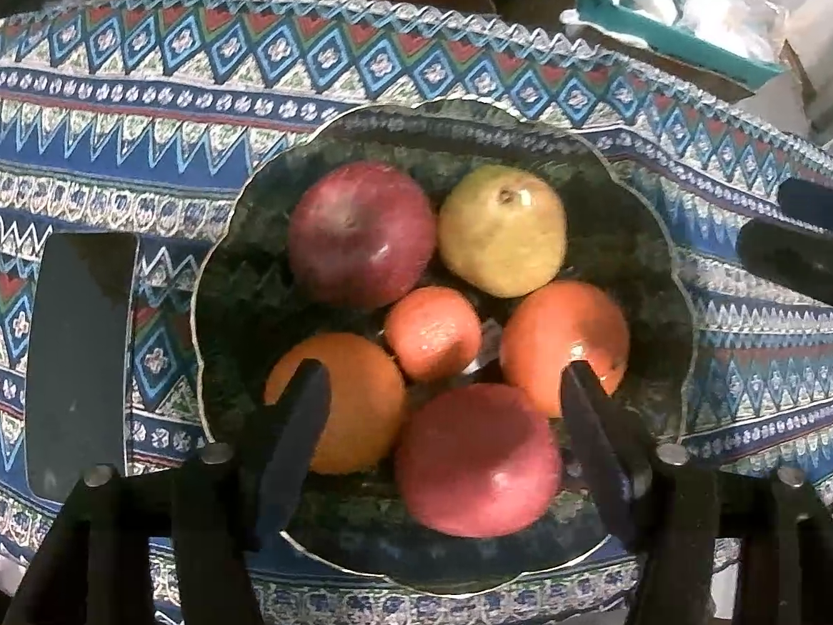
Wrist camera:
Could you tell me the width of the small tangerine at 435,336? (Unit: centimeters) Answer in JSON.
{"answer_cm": 4.2}
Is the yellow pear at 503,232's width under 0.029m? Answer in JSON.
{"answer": false}
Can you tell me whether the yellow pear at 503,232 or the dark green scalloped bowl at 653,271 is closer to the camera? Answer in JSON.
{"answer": "yellow pear"}
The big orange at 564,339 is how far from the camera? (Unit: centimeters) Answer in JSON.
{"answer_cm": 18.7}
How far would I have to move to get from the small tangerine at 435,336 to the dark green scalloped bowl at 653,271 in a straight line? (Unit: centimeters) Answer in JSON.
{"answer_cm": 12.9}
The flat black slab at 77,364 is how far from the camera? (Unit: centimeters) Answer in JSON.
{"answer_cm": 17.3}
